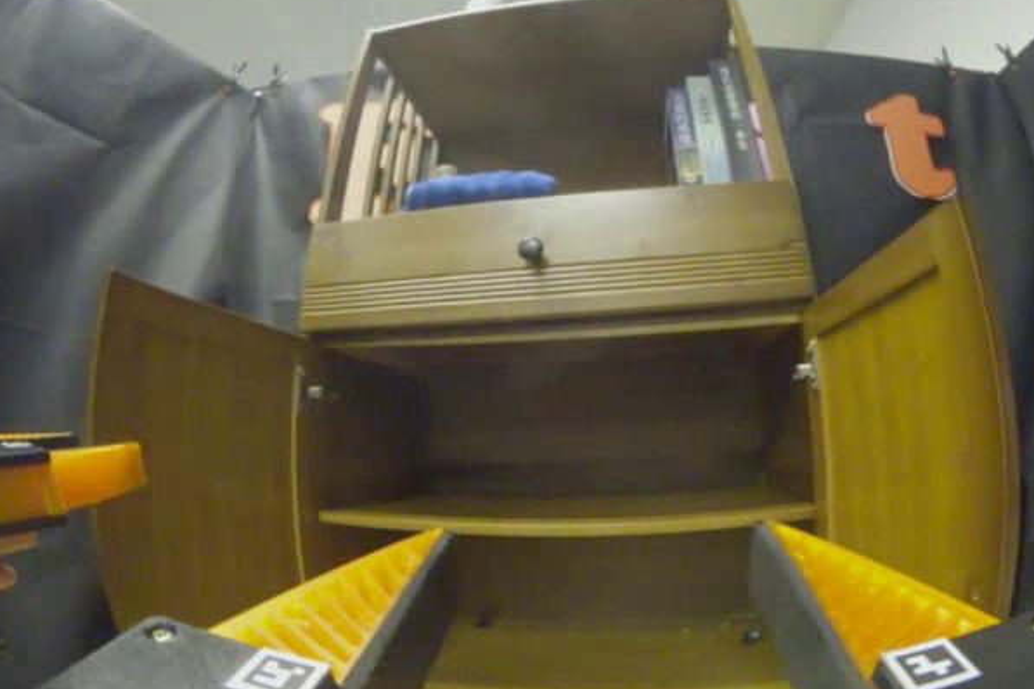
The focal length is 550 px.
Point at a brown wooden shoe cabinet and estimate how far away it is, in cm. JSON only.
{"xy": [553, 265], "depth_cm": 55.7}
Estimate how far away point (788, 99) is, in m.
1.065
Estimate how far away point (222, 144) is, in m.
0.900
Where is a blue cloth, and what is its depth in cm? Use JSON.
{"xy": [478, 187], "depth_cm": 61.7}
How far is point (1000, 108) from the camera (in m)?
1.037
